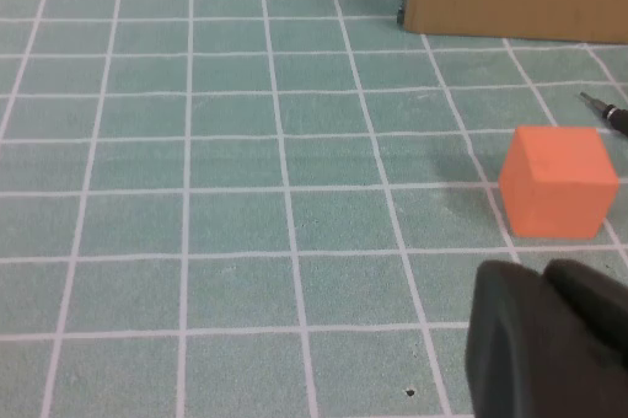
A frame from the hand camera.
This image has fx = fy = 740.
Estimate the camera's range to the orange cube. -> 12.5 inches
How wide do my fingers need to spread to hold the orange cube? -> 2.2 inches
